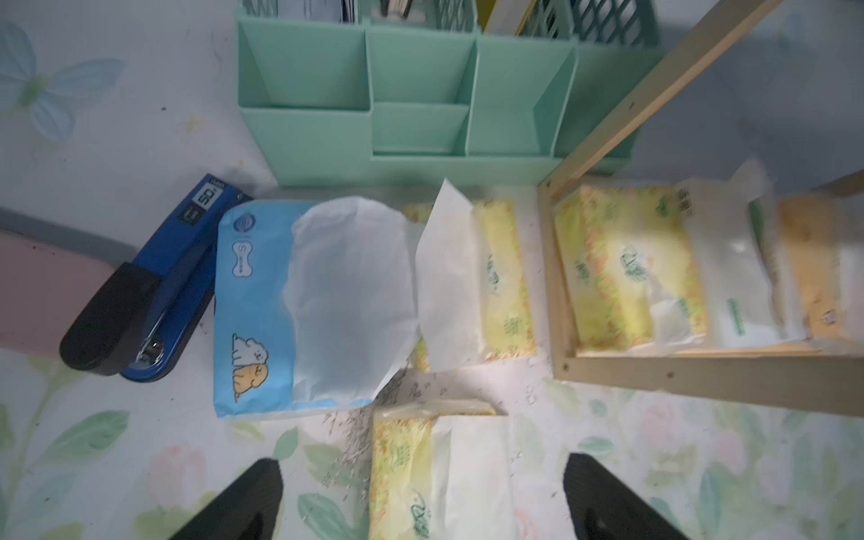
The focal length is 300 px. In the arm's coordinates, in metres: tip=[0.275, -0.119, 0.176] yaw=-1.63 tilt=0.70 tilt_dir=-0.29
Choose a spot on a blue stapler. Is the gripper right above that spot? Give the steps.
Blue stapler: pixel (127, 336)
Spot straight below the gripper: (386, 396)
Offset right in the image ≈ -0.165 m
Offset up in the image ≈ 0.043 m
Image right, in the arm's axes = (cos(yaw), sin(yaw)) = (cos(-1.63), sin(-1.63)) = (-0.059, -0.998)
Image up, in the arm's axes = (-sin(yaw), cos(yaw)) = (0.998, -0.059)
Move = offset right × image right + offset up × image up = -0.165 × (-0.059, -0.998) + 0.043 × (0.998, -0.059) = (0.053, 0.162) m
New position = tip + move = (0.275, -0.119) + (0.053, 0.162) = (0.328, 0.043) m
Distance to move = √(0.053² + 0.162²) = 0.170 m
Lined up (within 0.02 m)? 0.170 ≥ 0.02, so no
